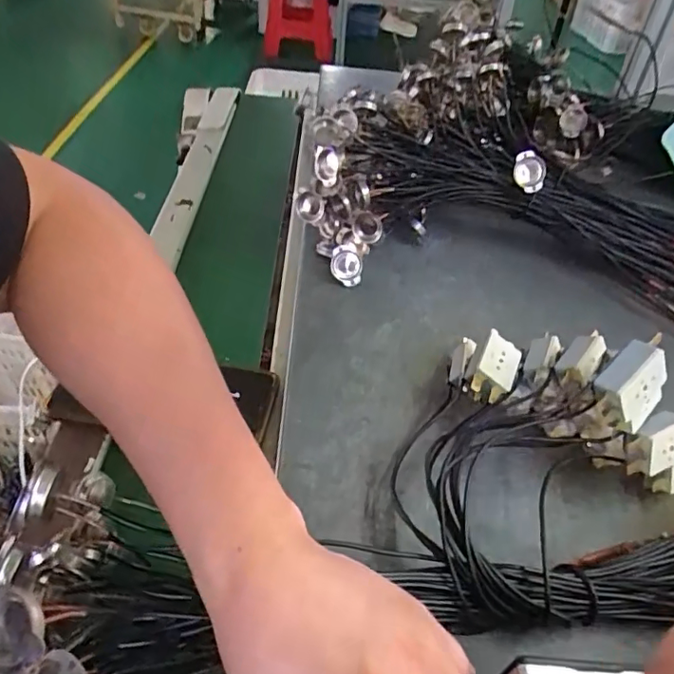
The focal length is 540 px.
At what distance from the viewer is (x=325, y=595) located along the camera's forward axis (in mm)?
212

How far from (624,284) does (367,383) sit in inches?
11.46

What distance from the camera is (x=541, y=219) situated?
54.2cm

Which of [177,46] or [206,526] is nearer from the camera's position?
[206,526]

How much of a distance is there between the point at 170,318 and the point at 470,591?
0.688 feet

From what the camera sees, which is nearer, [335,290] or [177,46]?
[335,290]

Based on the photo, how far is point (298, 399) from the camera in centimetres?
39.7

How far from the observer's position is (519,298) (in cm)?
52.3

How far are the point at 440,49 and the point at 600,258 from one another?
0.271 metres

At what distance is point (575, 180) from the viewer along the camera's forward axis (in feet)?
1.801

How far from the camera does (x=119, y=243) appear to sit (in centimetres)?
28.2

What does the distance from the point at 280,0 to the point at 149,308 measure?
1957 millimetres

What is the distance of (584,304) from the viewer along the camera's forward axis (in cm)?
51.6

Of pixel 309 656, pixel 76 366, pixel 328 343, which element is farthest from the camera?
pixel 328 343

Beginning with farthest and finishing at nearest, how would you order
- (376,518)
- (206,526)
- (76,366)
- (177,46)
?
(177,46) → (376,518) → (76,366) → (206,526)

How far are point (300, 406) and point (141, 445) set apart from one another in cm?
14.9

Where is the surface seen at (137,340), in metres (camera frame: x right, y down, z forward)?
(-0.100, 0.002, 0.273)

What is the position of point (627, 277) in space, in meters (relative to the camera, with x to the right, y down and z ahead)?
(0.281, -0.057, 0.527)

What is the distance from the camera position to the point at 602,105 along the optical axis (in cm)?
62.5

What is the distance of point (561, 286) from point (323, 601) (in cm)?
41.4

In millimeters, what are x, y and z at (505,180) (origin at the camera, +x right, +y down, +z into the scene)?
(162, -151, 525)

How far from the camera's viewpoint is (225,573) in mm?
217

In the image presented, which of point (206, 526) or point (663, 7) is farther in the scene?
point (663, 7)
